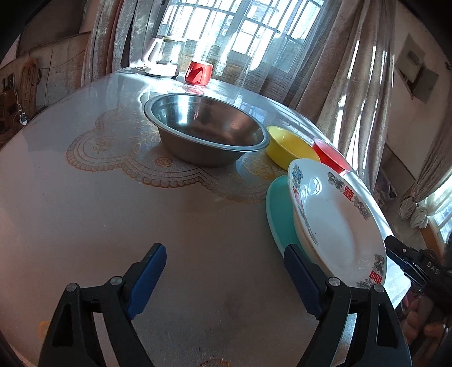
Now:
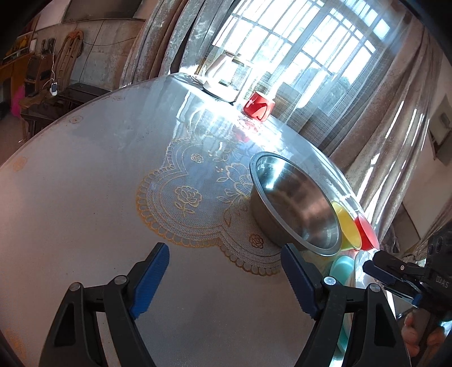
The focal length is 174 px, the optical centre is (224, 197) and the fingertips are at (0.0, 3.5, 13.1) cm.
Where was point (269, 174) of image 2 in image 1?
[177, 111]
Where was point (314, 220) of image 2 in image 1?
[238, 133]
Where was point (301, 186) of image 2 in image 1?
[212, 110]
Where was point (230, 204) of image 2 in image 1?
[142, 140]
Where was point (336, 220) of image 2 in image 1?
[262, 127]
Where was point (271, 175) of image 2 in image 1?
[179, 111]
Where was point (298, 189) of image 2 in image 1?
[211, 114]
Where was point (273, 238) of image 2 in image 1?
[185, 157]
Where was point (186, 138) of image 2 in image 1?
[114, 108]
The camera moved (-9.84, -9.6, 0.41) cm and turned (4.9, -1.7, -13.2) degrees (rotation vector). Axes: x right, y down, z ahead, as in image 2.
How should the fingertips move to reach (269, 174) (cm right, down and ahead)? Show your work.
In image 1: (177, 111)
Lens distortion: significant, but it mostly cancels in the depth
Corrected for the turn = (177, 111) rotated by (-4.9, 1.7, 13.2) degrees = (202, 122)
Shift in x = 202 − 269 = -67 px
Pixels from centre = 202 − 224 = -22 px
Depth = (focal length × move right − pixels from centre × move ahead) / shift = (174 × (-9.84) − (-22) × 0.41) / (-67) = (-1712.16 − (-9.02)) / (-67) = -1703.14 / (-67) = 25.4 cm
Right of the camera = (x − centre x) × depth / focal length = (269 − 224) × 25.4 / 174 = 6.6 cm
Down from the camera = (y − centre y) × depth / focal length = (174 − 197) × 25.4 / 174 = -3.4 cm
Offset = (right, down, depth) − fingertips = (6.6, -3.4, 25.4) − (0.0, 3.5, 13.1) = (6.6, -6.9, 12.3) cm
Between the fingers? no
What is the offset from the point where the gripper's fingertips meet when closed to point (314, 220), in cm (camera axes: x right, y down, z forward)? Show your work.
In image 1: (238, 133)
Lens distortion: too large to triangulate
Depth ≈ 26.4 cm
Right of the camera ≈ 15.2 cm
Down from the camera ≈ 4.0 cm
Offset = (right, down, depth) − fingertips = (15.2, 4.0, 26.4) − (0.0, 3.5, 13.1) = (15.2, 0.5, 13.3) cm
Between the fingers? no
